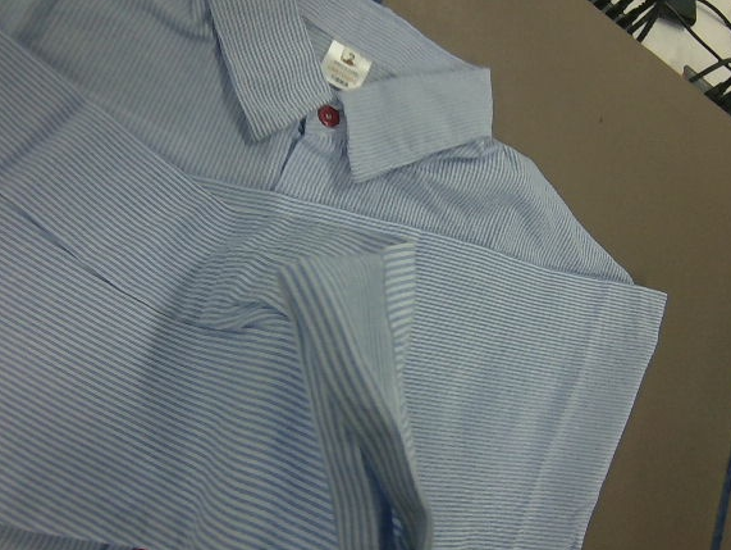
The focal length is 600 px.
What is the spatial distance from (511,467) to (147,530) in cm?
20.6

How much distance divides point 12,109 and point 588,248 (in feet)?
1.120

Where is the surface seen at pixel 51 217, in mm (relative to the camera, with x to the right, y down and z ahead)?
(-139, -26, 268)

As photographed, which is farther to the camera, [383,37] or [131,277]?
[383,37]

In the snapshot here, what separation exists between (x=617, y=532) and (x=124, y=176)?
376 mm

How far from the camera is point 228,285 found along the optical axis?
298mm

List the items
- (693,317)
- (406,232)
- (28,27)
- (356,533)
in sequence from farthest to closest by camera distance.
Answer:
1. (693,317)
2. (406,232)
3. (28,27)
4. (356,533)

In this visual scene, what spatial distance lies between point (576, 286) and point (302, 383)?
199 millimetres

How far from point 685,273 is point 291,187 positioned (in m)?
0.315

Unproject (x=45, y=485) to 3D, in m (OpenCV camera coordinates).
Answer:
(-0.136, 0.089, 0.257)

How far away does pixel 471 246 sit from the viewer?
360 mm

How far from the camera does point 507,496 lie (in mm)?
357

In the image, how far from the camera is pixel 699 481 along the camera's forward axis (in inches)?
17.15

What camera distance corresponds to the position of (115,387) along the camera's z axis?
27.3 cm

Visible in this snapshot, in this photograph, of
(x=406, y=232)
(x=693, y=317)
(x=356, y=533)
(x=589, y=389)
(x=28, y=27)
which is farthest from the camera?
(x=693, y=317)

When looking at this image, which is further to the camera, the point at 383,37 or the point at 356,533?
the point at 383,37

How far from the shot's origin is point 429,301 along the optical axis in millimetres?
346

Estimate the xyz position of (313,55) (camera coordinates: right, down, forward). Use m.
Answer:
(-0.029, -0.119, 0.324)

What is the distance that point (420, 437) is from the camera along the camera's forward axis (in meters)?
0.333

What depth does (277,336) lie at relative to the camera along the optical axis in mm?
305

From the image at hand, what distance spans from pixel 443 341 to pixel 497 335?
0.040 metres

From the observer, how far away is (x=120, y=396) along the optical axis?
0.273m

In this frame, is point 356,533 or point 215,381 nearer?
point 356,533
